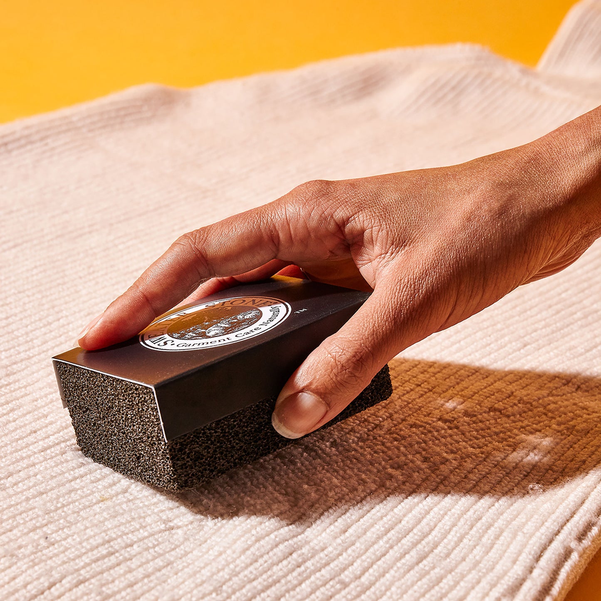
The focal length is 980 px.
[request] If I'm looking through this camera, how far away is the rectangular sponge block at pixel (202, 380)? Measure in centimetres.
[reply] approx. 30 cm
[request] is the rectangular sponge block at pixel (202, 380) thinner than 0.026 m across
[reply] no
